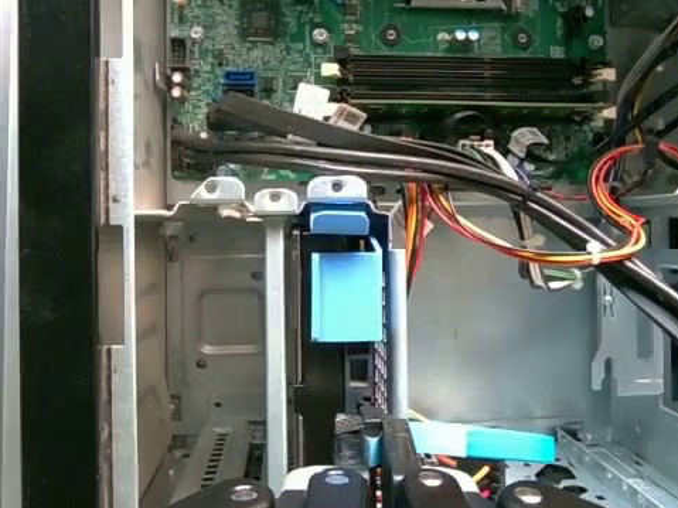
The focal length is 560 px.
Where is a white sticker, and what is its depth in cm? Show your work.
Position in the image: (524, 137)
Endpoints: (509, 149), (540, 131)
Span in pixels = sqrt((540 - 509)**2 + (149 - 131)**2) = 36 px
Actual span ~ 1.8 cm
Distance from the camera = focal length * actual span / span in pixels = 560 * 1.8 / 36 = 28.0 cm
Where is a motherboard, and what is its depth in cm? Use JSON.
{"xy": [439, 2], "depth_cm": 30.5}
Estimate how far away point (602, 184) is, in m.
0.283
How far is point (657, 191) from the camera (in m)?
0.308
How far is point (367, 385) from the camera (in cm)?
16.7
